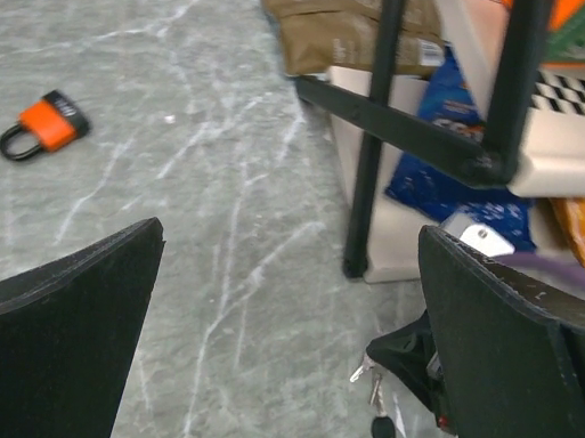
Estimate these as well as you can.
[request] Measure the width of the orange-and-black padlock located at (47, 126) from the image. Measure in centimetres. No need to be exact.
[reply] I'd estimate 4 cm.
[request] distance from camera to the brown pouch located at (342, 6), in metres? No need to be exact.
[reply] It's roughly 0.57 m from the lens.
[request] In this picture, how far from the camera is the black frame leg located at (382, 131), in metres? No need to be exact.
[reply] 0.35 m or so.
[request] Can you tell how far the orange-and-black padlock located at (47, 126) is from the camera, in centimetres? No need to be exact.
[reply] Somewhere near 39 cm.
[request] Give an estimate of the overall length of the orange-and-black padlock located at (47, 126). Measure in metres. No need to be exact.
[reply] I make the orange-and-black padlock located at (47, 126) about 0.07 m.
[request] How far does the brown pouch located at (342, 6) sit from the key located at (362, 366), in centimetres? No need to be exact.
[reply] 42 cm
